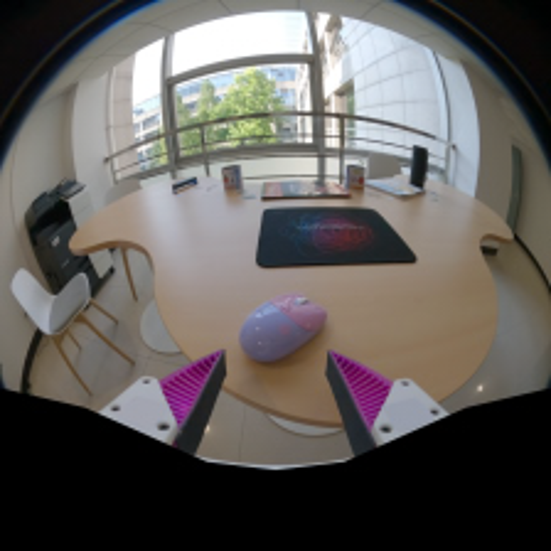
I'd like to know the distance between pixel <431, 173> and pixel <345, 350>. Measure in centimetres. ~264.3 centimetres
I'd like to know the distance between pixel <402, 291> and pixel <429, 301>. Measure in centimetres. ~4.8 centimetres
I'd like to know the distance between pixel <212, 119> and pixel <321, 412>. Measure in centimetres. ~218.9 centimetres
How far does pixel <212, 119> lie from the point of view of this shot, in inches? Estimated at 61.0 inches.
